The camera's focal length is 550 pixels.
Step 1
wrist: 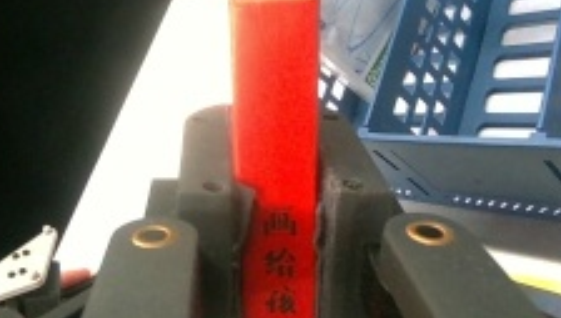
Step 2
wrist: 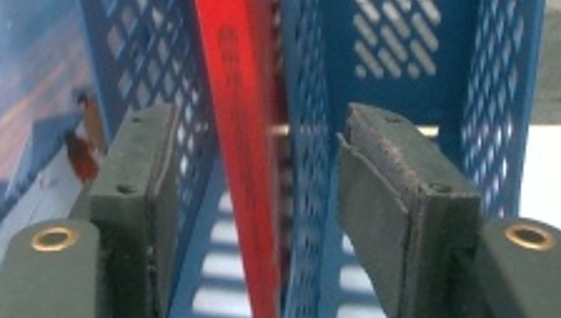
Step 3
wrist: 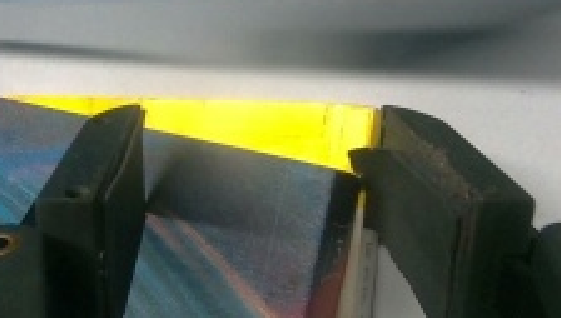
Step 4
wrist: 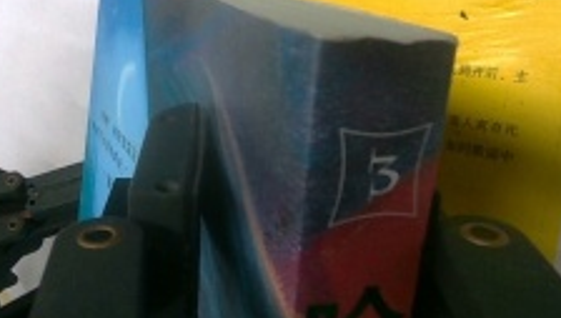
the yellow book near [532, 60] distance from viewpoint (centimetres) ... 12
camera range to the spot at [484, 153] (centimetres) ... 12
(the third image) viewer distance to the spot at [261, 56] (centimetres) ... 14
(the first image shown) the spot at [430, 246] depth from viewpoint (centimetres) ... 7
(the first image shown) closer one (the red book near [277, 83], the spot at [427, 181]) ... red book near [277, 83]
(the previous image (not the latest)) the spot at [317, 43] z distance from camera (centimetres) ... 13
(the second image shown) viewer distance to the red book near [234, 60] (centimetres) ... 12
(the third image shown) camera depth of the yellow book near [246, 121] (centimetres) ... 12
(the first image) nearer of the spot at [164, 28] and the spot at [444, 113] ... spot at [444, 113]
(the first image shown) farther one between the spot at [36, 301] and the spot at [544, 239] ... spot at [36, 301]
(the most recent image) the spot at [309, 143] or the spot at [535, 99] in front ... spot at [309, 143]
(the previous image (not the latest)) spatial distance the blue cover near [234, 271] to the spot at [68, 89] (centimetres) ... 10
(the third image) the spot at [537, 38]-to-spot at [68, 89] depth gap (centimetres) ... 6
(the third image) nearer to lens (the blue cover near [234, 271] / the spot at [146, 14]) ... blue cover near [234, 271]
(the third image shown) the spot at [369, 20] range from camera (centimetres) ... 13
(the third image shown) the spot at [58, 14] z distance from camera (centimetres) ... 18
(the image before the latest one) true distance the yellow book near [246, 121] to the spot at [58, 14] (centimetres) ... 10
